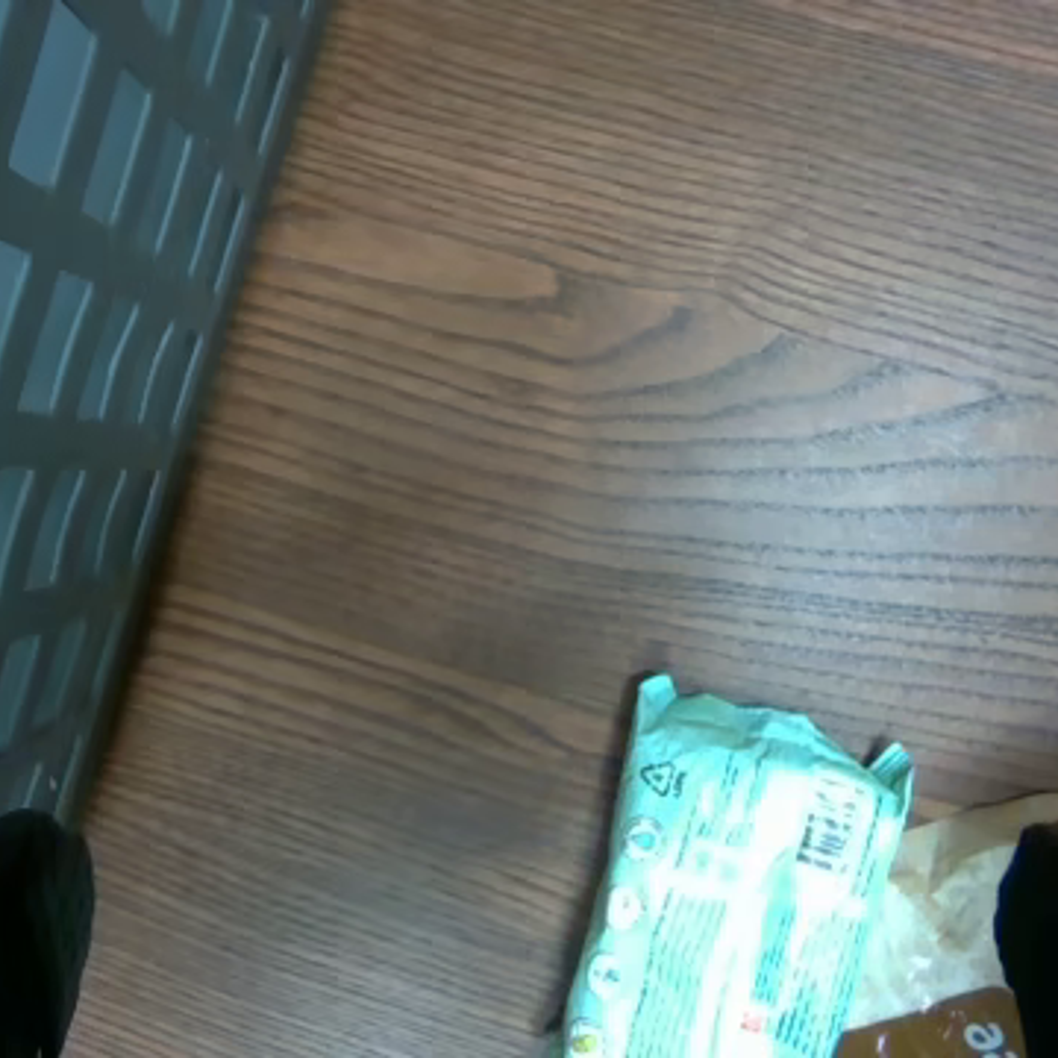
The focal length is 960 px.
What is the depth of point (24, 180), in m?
0.150
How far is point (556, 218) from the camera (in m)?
0.282
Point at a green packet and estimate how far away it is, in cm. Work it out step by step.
Location: (756, 827)
Edges: (608, 864), (869, 923)
Span in the image = sqrt((869 - 608)^2 + (923 - 864)^2) = 268 px
Real span: about 7.1 cm
Depth = focal length * real span / span in the image = 960 * 7.1 / 268 = 25.4 cm
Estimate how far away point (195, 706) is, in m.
0.294
